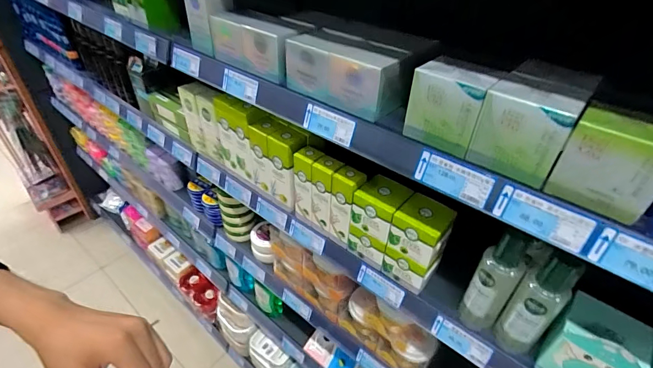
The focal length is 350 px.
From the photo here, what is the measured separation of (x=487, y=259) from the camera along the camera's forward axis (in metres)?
0.442

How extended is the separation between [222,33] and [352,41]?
0.220m

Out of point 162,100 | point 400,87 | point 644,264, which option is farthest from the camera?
point 162,100

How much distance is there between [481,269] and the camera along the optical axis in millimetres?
445

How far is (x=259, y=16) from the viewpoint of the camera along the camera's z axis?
22.65 inches

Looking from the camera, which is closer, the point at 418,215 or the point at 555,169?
the point at 555,169

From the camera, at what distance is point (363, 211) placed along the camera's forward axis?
1.742ft

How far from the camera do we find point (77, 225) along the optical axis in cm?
214.1

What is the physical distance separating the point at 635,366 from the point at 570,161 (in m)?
0.239

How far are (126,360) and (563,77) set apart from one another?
0.513 m

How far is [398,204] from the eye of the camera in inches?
19.90

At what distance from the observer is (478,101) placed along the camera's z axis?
341mm

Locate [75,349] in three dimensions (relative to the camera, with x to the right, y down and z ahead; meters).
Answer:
(-0.240, 0.158, 0.338)

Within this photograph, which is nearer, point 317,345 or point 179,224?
point 317,345

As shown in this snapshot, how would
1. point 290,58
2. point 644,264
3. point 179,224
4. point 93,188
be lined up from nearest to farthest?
point 644,264 < point 290,58 < point 179,224 < point 93,188

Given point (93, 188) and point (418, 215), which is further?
point (93, 188)

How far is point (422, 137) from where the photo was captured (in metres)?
0.404

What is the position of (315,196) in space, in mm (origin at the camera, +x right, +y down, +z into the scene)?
(-19, 22, 598)

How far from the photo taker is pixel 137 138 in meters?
1.140

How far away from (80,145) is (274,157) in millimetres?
1625

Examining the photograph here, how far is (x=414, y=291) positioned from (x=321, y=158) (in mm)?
251

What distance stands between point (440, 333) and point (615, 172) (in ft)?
1.097

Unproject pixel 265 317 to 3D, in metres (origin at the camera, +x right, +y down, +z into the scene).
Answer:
(-0.182, 0.400, 1.059)
